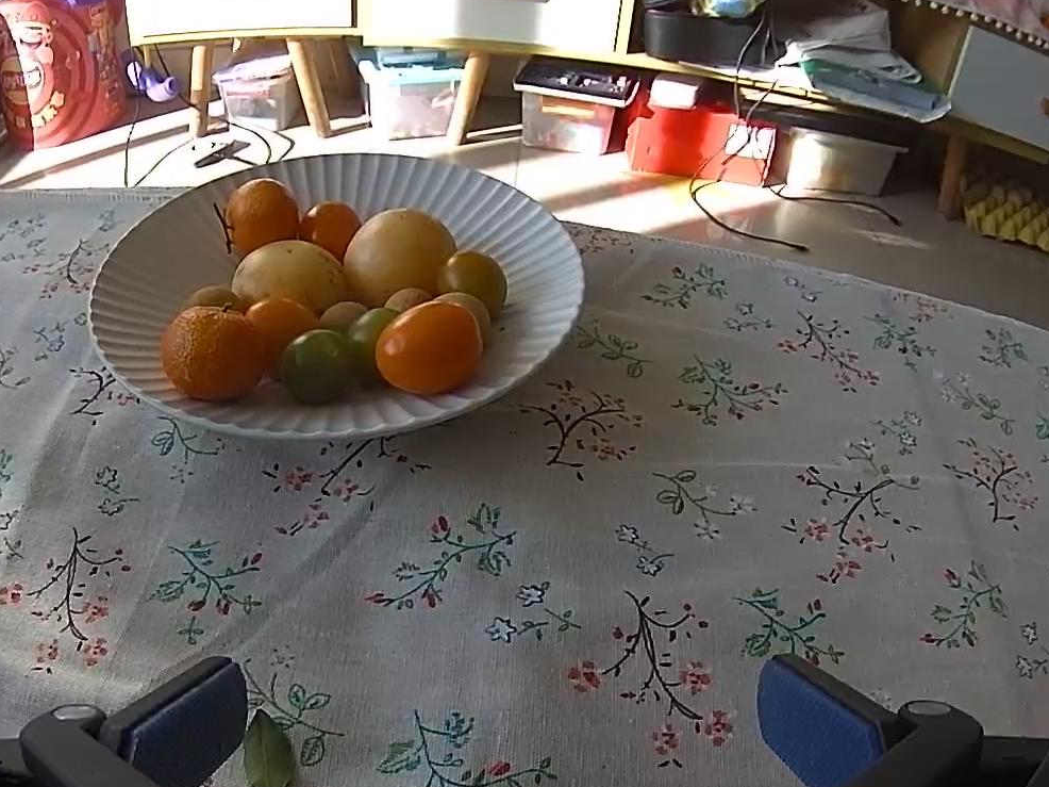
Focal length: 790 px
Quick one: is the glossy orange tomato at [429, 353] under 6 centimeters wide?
Yes.
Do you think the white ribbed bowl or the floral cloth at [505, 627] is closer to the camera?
The floral cloth.
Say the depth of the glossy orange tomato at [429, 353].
26.6 centimeters.
